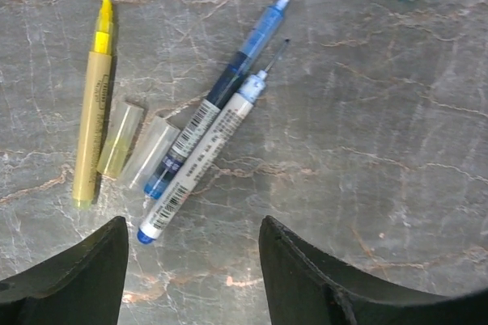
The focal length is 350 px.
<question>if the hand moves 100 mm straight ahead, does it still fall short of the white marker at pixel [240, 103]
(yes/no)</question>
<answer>no</answer>
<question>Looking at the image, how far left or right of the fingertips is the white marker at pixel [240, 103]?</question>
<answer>About 2.3 cm to the right.</answer>
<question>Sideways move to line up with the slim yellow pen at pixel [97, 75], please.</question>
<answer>4.7 cm to the left.</answer>
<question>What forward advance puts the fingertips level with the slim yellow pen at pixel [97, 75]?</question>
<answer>The slim yellow pen at pixel [97, 75] is 6.6 cm ahead.</answer>
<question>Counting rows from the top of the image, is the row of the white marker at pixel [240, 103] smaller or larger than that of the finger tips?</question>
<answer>The row number is smaller for the white marker at pixel [240, 103].</answer>
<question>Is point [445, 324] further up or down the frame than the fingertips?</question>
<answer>Point [445, 324] is further down in the frame.</answer>
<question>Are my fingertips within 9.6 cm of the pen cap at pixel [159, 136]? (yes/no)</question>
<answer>yes</answer>
